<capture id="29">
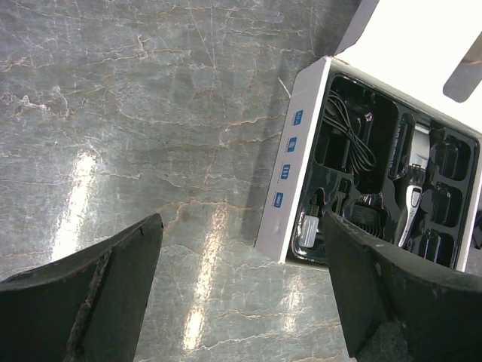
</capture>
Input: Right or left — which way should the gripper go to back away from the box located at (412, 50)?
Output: left
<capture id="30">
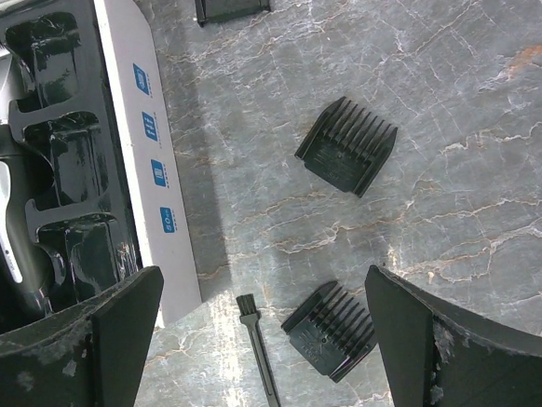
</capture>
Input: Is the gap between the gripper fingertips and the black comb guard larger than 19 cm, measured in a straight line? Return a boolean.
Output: false
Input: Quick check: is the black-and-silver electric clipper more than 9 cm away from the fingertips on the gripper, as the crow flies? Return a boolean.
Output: true
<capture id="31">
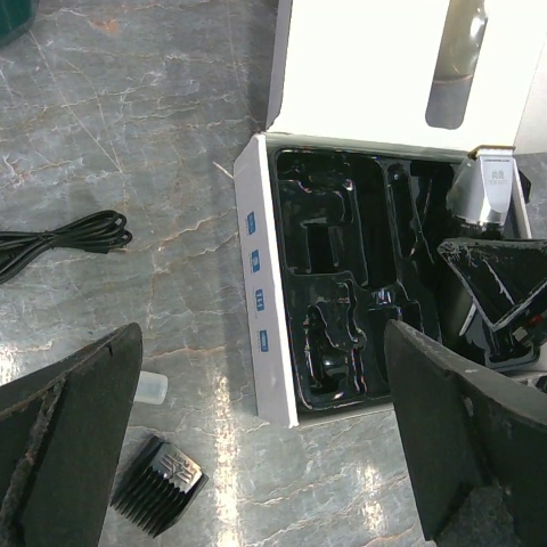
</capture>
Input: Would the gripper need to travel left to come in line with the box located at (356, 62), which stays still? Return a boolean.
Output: false
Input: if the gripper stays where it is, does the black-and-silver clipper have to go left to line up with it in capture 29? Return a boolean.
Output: true
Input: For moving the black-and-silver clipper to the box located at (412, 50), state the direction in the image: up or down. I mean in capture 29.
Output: up
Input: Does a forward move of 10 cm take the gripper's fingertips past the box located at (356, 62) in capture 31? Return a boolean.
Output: false
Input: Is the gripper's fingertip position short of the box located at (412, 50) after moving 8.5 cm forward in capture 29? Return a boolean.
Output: true
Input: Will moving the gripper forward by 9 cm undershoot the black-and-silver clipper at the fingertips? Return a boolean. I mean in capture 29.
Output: true
